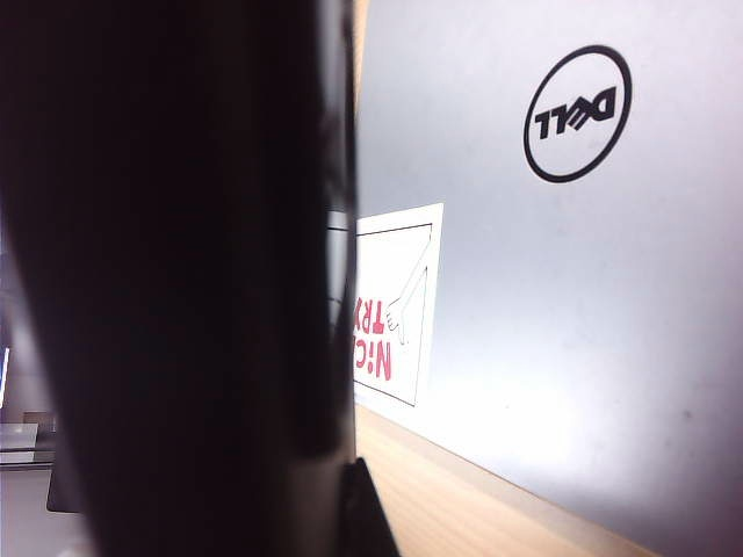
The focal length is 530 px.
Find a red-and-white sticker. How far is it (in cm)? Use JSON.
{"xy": [395, 309], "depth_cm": 24.1}
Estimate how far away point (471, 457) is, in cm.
18.4
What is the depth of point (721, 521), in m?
0.11
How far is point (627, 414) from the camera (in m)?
0.13
